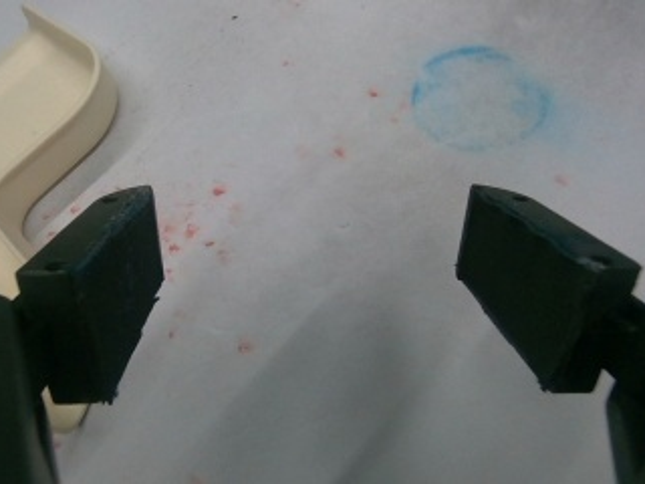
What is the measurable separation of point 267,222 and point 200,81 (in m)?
0.080

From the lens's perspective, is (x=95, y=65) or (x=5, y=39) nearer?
(x=95, y=65)

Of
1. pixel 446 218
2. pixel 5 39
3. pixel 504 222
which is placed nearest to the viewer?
pixel 504 222

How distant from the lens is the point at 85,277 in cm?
7.0

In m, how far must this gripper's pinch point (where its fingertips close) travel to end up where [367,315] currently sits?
0.038

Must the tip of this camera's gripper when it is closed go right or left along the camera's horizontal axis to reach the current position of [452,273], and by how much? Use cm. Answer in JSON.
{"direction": "right", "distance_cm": 4.2}

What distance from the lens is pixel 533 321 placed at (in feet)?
0.282

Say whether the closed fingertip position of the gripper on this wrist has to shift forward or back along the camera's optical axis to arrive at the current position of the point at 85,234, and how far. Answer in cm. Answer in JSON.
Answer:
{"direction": "back", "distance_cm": 2.9}

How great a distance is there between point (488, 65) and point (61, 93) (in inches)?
7.19

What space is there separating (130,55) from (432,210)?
0.159 m

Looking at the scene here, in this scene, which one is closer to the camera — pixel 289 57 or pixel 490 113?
pixel 490 113

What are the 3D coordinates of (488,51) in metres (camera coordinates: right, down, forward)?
(0.062, -0.072, 0.169)

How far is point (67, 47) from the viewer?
192 millimetres

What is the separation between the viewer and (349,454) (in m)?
0.113

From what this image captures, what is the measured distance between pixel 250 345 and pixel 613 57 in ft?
0.519

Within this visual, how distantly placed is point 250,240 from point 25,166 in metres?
0.090

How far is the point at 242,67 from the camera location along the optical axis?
18.4 centimetres

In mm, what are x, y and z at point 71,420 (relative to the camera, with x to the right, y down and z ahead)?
(-74, 53, 123)

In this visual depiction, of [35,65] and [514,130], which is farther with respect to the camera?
[35,65]

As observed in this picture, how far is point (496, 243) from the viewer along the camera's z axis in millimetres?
95

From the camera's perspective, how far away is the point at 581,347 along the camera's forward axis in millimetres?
78

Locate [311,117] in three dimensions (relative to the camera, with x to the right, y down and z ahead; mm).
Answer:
(-4, -47, 166)

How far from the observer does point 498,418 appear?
113 millimetres

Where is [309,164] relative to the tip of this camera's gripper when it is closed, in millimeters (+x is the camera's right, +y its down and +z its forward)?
(-1, -23, 49)

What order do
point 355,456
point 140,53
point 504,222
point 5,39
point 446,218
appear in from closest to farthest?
point 504,222 → point 355,456 → point 446,218 → point 140,53 → point 5,39

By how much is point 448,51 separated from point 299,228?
93 millimetres

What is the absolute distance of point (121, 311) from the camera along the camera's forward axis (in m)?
0.083
